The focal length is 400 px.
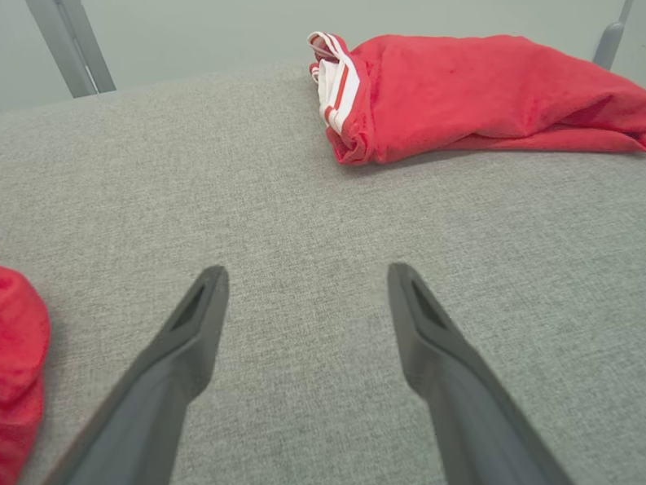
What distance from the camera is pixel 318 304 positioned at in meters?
0.176

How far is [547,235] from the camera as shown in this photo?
20.8 centimetres

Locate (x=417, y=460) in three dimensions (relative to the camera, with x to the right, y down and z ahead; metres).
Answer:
(0.032, 0.073, 0.136)

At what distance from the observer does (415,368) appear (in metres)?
0.089

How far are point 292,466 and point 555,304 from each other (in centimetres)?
12.9

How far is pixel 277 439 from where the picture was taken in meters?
0.140

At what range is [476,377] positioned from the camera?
75 mm

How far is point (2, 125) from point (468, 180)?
0.366 meters

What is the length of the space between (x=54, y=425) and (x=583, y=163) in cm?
30.5

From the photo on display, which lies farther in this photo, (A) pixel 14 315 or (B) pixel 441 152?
(B) pixel 441 152

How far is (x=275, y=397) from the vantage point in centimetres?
15.0

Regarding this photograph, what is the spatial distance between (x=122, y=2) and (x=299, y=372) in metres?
0.610

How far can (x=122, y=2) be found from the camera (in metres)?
0.538

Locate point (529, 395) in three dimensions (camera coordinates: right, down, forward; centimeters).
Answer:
(7.6, 5.7, 15.2)

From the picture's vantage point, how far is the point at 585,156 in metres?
0.259

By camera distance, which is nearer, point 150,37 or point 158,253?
point 158,253

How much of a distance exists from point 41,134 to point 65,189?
0.094 metres

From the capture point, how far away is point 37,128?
0.986 feet

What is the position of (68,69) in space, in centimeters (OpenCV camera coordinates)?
(-38.0, -25.9, 56.8)

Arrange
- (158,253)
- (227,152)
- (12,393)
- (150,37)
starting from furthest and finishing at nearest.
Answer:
(150,37), (227,152), (158,253), (12,393)

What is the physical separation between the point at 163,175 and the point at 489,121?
20.0cm

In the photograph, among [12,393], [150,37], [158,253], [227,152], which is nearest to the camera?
[12,393]

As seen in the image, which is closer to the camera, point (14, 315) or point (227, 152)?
point (14, 315)
